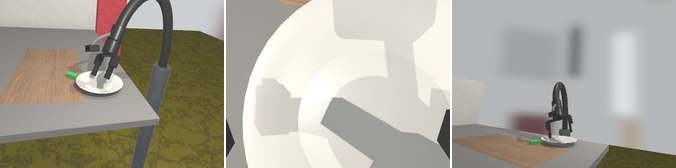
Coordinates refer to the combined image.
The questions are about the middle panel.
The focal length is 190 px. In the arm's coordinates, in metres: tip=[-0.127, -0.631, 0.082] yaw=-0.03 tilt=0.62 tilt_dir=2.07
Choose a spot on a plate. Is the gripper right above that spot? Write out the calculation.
Plate: pixel (366, 92)
Spot straight below the gripper: (353, 115)
Offset right in the picture: about 0.011 m
Offset up in the picture: about 0.016 m
Picture right, in the arm's axes = (cos(yaw), sin(yaw)) = (cos(-0.03), sin(-0.03)) = (1.000, -0.030)
Picture up, in the arm's axes = (-sin(yaw), cos(yaw)) = (0.030, 1.000)
Move = offset right * picture right + offset up * picture up = 0.011 * (1.000, -0.030) + 0.016 * (0.030, 1.000) = (0.011, 0.016) m
Target = tip + move = (-0.127, -0.631) + (0.011, 0.016) = (-0.116, -0.615) m
Length of the move = sqrt(0.011^2 + 0.016^2) = 0.019 m
Lined up (within 0.02 m)? 0.019 < 0.02, so yes
